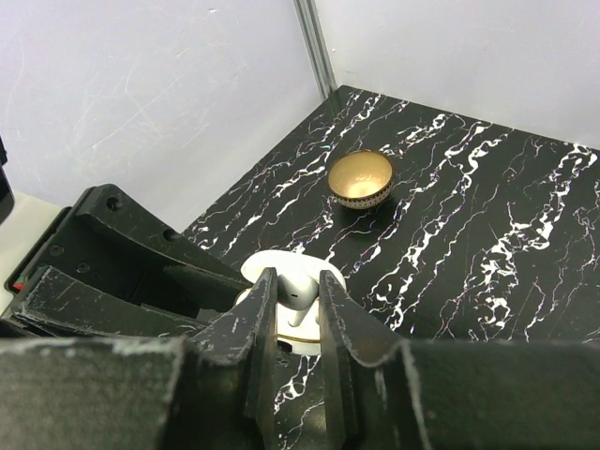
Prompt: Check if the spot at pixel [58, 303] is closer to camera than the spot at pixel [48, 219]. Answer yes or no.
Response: yes

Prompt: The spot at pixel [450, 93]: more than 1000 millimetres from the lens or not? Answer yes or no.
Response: no

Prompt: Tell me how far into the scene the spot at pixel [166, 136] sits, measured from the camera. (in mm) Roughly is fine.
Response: 664 millimetres

